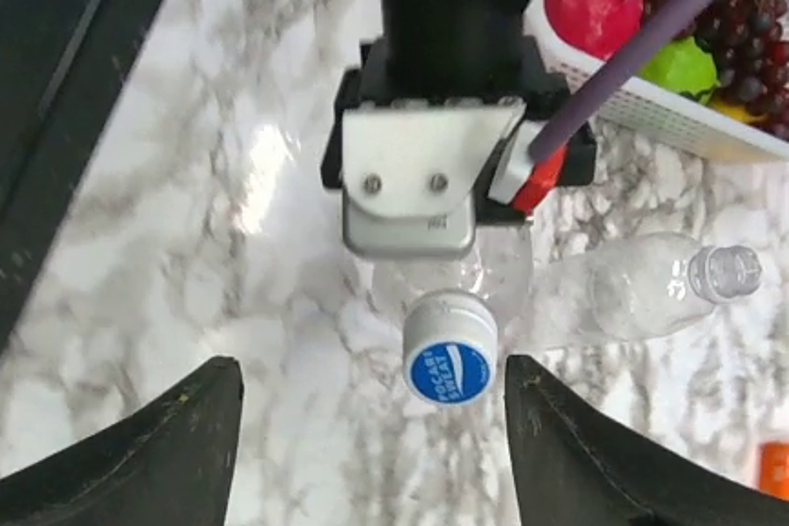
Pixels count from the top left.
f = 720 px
The green fruit seen at (x=680, y=68) is at a depth of 58 centimetres.
The cap seen at (x=450, y=326) is at a depth of 23 centimetres.
The breadth of the cap seen at (x=450, y=326) is about 3 centimetres.
